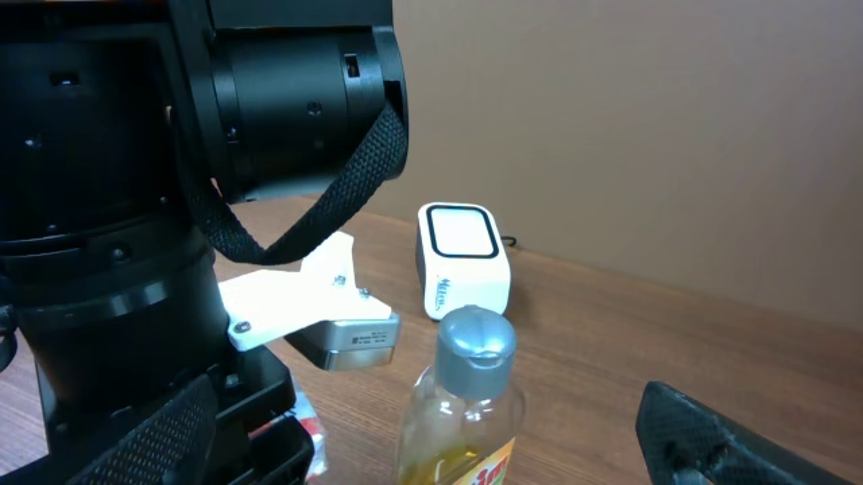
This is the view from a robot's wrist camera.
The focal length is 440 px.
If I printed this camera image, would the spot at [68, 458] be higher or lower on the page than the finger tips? The spot at [68, 458] is lower in the camera image.
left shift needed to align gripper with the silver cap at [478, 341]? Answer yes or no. no
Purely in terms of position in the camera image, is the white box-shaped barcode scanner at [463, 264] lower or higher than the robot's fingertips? In the camera image, the white box-shaped barcode scanner at [463, 264] appears higher than the robot's fingertips.
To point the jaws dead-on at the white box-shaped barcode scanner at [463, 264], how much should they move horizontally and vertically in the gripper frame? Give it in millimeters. In the gripper's frame, pointing the fingers straight at the white box-shaped barcode scanner at [463, 264] calls for a shift of 34 mm to the right and 135 mm down.
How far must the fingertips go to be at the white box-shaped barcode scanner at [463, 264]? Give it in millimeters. About 352 mm from the white box-shaped barcode scanner at [463, 264].
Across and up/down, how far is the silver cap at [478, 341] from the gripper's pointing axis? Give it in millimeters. In the gripper's frame, pointing the fingers straight at the silver cap at [478, 341] calls for a shift of 19 mm to the right and 33 mm down.
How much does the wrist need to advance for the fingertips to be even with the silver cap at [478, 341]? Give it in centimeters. Roughly 6.4 cm ahead of the tips.
